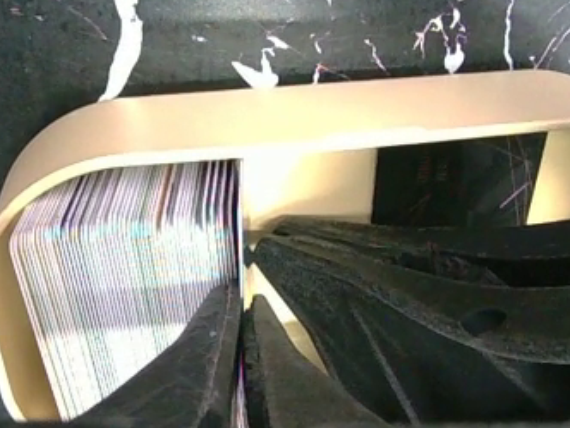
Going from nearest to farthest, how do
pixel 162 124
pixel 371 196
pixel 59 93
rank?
pixel 162 124 < pixel 59 93 < pixel 371 196

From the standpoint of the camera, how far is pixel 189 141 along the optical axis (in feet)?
0.481

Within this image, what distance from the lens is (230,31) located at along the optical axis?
0.177 m

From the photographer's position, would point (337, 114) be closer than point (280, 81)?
Yes

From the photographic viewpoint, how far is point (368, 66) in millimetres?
191

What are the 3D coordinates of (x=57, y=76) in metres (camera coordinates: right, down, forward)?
(-0.060, -0.036, 0.173)

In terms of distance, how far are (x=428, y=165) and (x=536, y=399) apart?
0.090 meters

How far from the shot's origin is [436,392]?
15.6cm

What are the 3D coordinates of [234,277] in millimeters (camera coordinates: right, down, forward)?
(-11, 14, 147)

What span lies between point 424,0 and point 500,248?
7.2 cm

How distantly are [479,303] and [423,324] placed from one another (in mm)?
13

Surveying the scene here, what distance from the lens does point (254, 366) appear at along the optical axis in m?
0.098

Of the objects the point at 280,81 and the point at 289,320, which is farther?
the point at 289,320

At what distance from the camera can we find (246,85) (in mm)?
186

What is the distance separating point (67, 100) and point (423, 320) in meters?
0.107

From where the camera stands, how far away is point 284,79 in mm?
188

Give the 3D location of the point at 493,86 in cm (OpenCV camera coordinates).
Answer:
(5.5, -3.3, 18.0)

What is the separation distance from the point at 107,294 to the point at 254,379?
0.195ft

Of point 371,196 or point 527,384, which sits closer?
point 527,384

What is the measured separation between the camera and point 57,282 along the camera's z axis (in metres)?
0.140

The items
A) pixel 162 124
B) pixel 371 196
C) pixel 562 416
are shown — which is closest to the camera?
pixel 562 416

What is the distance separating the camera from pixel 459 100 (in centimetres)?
17.0

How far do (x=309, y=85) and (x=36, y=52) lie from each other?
0.073 m
